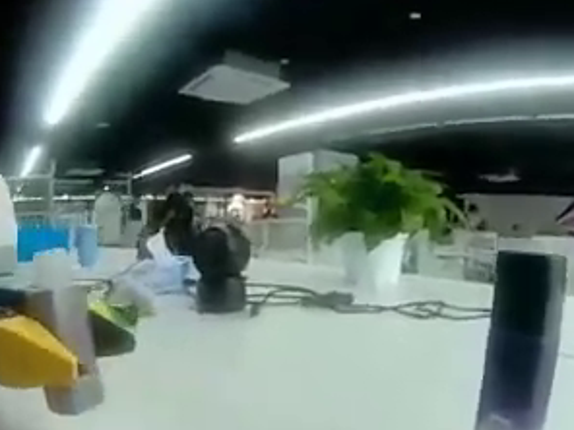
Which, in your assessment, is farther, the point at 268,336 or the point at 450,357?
the point at 268,336

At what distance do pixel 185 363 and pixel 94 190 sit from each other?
216.41 inches

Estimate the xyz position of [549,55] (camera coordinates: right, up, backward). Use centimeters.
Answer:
(227.8, 158.3, -294.9)

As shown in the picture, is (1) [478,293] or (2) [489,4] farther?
(2) [489,4]

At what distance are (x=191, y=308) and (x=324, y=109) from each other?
4.356 metres

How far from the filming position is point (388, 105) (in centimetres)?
444.5

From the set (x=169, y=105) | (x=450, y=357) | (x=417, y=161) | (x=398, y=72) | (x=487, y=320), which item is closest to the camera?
(x=450, y=357)

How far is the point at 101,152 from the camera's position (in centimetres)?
546.4

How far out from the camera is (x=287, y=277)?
106.4 cm

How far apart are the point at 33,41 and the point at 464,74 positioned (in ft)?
13.279

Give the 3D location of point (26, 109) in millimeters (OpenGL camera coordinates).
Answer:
(-3181, 1460, -4197)

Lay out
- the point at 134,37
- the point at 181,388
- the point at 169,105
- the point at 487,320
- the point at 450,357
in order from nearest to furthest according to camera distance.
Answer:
the point at 181,388 → the point at 450,357 → the point at 487,320 → the point at 134,37 → the point at 169,105

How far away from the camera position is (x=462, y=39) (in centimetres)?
309.5

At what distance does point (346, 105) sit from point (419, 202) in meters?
3.931

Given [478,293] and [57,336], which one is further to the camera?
[478,293]

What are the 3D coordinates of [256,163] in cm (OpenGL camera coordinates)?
(-41.3, 71.5, -560.9)

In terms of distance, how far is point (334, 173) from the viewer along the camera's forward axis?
0.935 metres

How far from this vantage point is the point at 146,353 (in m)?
0.395

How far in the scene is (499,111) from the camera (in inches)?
167.13

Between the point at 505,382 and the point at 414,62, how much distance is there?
399.3cm

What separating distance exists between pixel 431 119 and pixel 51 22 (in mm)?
4170

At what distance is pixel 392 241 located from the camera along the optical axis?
0.917 metres

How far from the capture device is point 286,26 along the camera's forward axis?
325.2 centimetres
